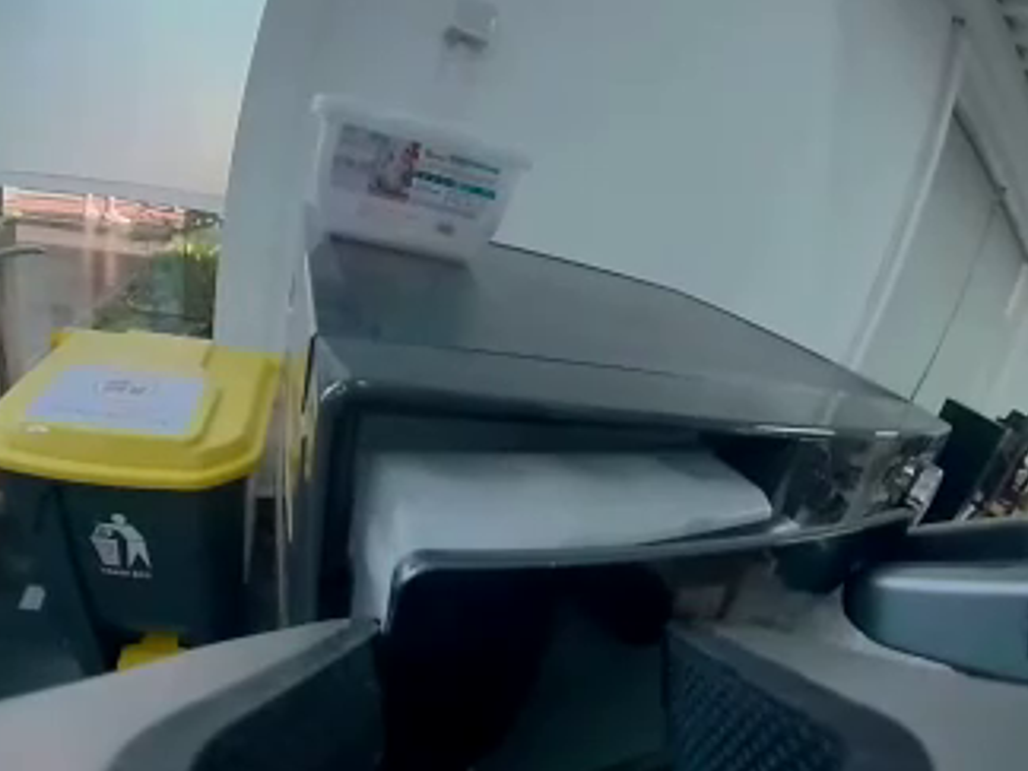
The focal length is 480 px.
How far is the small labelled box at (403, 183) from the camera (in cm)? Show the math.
Real span ≈ 13.6 cm
Edge pixels: (320, 160), (504, 211)
Span in pixels = √((504 - 320)² + (211 - 160)²) = 191 px
Distance = focal length × real span / span in pixels = 480 × 13.6 / 191 = 34.2 cm
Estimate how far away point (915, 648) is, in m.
0.113
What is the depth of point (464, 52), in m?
0.796
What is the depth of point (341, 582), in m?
0.119
